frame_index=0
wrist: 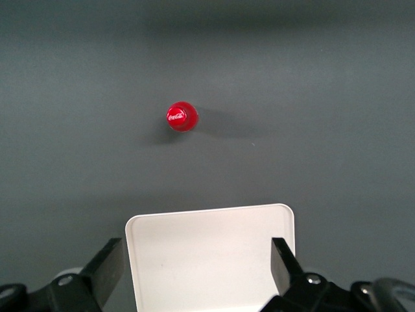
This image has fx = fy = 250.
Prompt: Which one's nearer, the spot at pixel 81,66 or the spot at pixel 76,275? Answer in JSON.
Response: {"estimate": "spot at pixel 76,275"}

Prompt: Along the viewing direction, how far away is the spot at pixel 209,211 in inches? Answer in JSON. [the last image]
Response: {"estimate_in": 22.0}

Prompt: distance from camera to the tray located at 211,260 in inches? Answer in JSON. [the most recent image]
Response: {"estimate_in": 22.6}

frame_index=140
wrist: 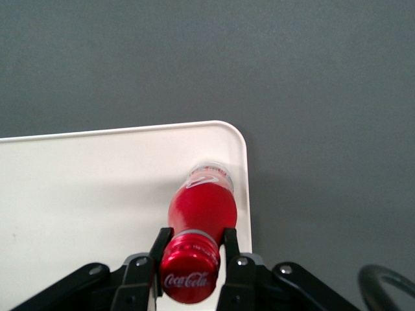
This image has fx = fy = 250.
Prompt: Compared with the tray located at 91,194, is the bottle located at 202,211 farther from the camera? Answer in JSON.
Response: {"estimate": false}

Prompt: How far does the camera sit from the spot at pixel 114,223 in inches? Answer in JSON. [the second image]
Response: {"estimate_in": 12.2}

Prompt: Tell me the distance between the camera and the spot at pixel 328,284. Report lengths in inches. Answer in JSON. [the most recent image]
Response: {"estimate_in": 12.7}

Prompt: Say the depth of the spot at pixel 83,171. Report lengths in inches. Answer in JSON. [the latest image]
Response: {"estimate_in": 11.8}

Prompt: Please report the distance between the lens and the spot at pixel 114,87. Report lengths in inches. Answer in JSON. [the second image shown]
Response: {"estimate_in": 11.0}

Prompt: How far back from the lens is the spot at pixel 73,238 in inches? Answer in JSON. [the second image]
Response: {"estimate_in": 12.5}

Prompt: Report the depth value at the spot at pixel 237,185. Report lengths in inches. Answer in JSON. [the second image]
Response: {"estimate_in": 11.5}

